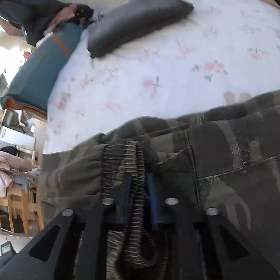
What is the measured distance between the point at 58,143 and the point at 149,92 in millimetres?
263

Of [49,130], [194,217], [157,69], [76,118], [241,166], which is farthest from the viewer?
[49,130]

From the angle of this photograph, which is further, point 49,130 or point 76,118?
point 49,130

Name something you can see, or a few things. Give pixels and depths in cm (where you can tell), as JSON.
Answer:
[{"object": "pants", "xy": [252, 172]}, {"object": "folded grey garment", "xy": [135, 21]}, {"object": "ribbed elastic cuff", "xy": [123, 159], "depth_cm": 13.5}, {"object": "teal cushion", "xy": [43, 71], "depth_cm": 36.6}, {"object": "bed sheet", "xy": [166, 75], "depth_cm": 18.6}]

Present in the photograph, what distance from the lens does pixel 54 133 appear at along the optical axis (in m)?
0.326

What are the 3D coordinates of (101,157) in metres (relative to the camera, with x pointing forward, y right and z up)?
(0.144, -0.044, -0.020)

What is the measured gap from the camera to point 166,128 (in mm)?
136

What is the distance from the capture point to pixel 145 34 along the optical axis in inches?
9.32

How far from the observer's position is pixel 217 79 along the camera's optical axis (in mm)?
141

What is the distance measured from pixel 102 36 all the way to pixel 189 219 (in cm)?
36.1

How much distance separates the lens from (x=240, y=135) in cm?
9.2

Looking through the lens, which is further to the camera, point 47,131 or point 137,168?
point 47,131

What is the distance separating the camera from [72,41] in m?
0.580

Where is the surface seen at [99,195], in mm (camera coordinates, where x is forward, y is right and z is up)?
(139, -47, -64)

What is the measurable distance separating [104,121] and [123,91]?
0.062 meters

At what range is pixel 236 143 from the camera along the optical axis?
0.093m

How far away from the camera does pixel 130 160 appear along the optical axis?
13.1 cm

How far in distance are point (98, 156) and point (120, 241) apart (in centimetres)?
9.5
